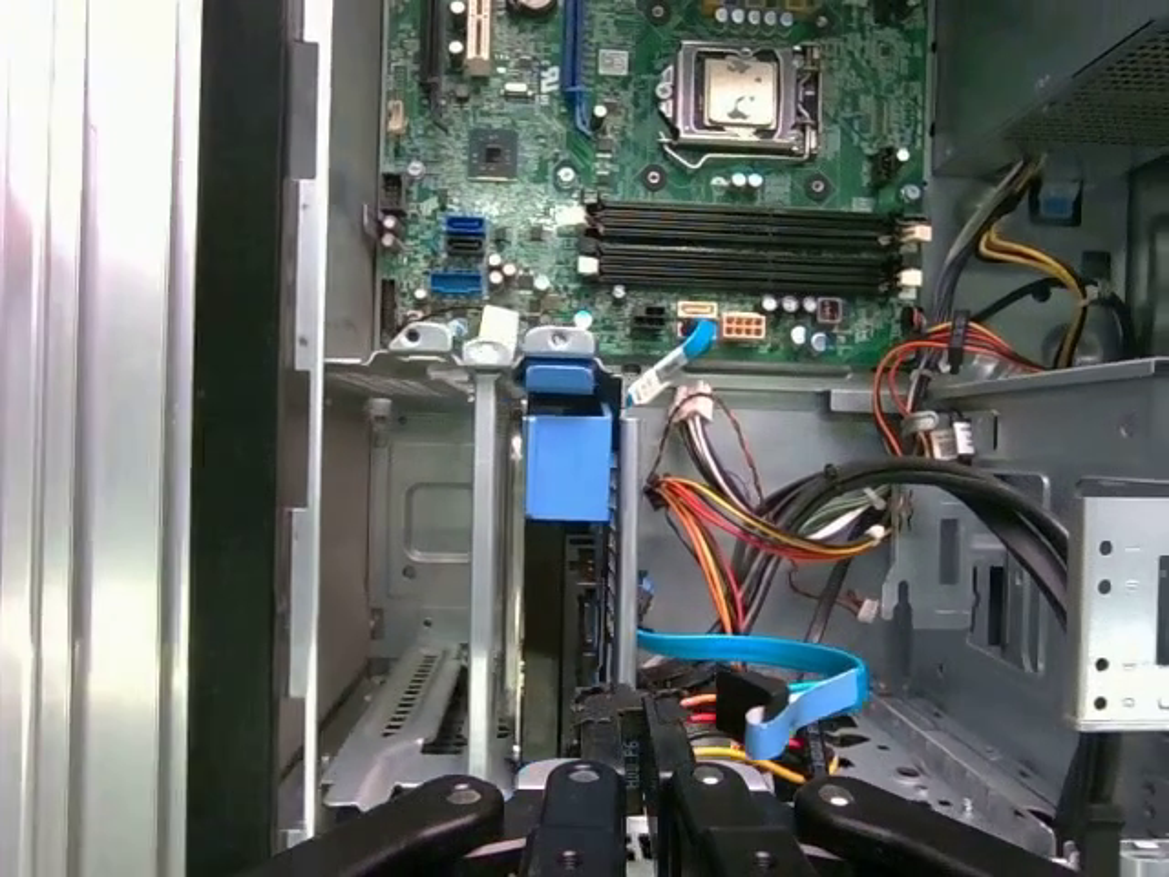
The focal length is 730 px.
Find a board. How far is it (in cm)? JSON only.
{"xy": [444, 128], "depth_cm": 31.7}
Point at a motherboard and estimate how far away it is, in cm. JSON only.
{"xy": [627, 172], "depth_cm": 32.8}
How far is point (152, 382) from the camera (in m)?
0.162
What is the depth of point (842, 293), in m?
0.330
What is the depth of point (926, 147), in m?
0.345
